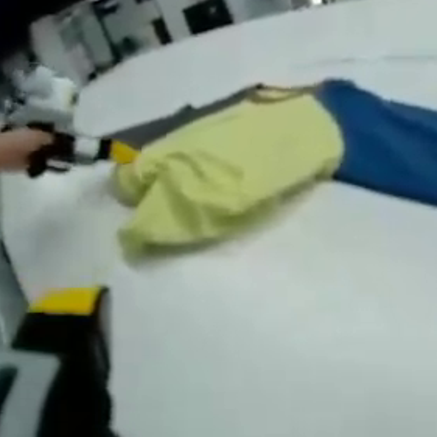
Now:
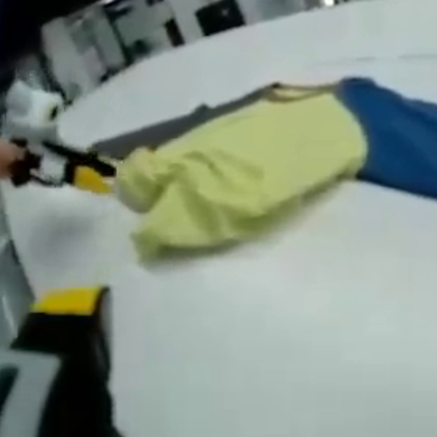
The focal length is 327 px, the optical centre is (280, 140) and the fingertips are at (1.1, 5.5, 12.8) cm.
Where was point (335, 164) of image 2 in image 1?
[312, 164]
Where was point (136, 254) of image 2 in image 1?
[120, 251]
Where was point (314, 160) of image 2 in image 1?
[293, 161]
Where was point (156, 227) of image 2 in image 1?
[140, 225]
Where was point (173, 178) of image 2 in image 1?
[157, 177]
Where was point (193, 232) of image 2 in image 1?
[175, 230]
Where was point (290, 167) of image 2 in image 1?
[269, 167]
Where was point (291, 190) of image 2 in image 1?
[269, 190]
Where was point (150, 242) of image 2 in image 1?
[135, 239]
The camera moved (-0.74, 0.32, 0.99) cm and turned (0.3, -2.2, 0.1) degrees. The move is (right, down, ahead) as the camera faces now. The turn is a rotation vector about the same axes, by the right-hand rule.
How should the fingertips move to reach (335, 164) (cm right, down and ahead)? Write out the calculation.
In image 1: (312, 164)
Lens distortion: small
With the camera's turn undone = (312, 164) rotated by (-0.3, 2.2, -0.1) degrees = (325, 166)
Shift in x = 325 - 335 = -10 px
Pixels from centre = 325 - 280 = 45 px
Depth = (focal length * move right - pixels from centre * move ahead) / shift = (327 * (-0.74) - 45 * 0.99) / (-10) = (-241.98 - 44.55) / (-10) = -286.53 / (-10) = 28.7 cm
Right of the camera = (x - centre x) * depth / focal length = (335 - 280) * 28.7 / 327 = 4.8 cm
Down from the camera = (y - centre y) * depth / focal length = (164 - 140) * 28.7 / 327 = 2.1 cm
From the fingertips = (right, down, depth) - fingertips = (4.8, 2.1, 28.7) - (1.1, 5.5, 12.8) = (3.7, -3.4, 15.9) cm
Between the fingers? no
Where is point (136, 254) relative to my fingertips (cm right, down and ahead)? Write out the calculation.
In image 1: (120, 251)
Lens distortion: too large to triangulate
Estimated depth: about 29.4 cm
Right of the camera: about -14.6 cm
Down from the camera: about 11.5 cm
From the fingertips = (right, down, depth) - fingertips = (-14.6, 11.5, 29.4) - (1.1, 5.5, 12.8) = (-15.7, 6.0, 16.6) cm
Between the fingers? no
